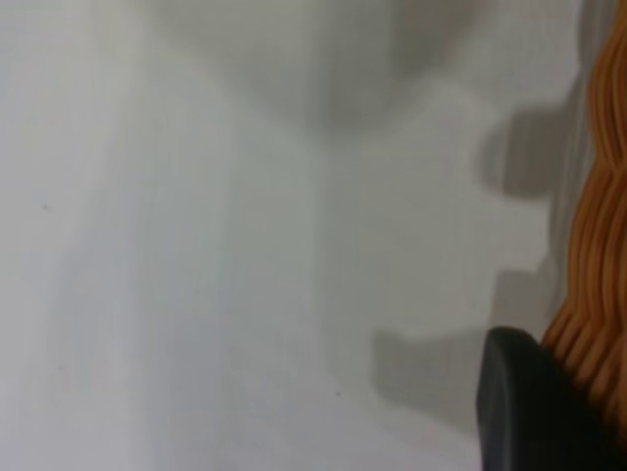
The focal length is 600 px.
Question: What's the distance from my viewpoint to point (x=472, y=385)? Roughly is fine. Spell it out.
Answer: twenty centimetres

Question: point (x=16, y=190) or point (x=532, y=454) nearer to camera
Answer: point (x=532, y=454)

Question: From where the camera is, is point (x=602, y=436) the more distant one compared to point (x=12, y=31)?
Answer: nope

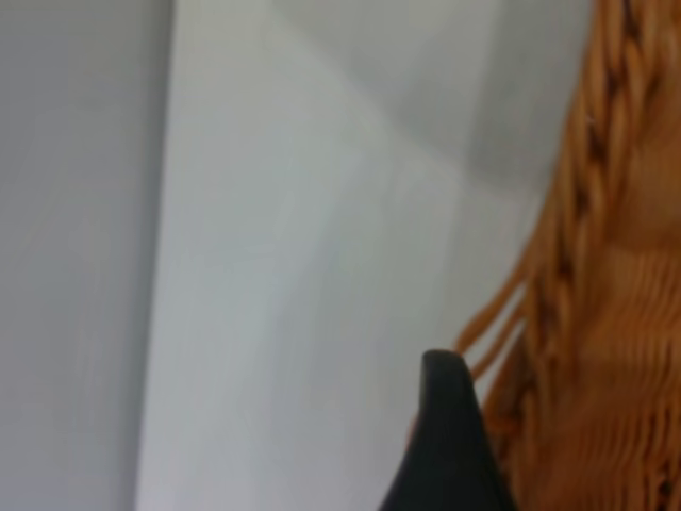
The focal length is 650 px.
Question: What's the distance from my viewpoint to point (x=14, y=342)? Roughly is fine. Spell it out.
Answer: thirty-two centimetres

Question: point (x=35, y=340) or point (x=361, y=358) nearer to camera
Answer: point (x=361, y=358)

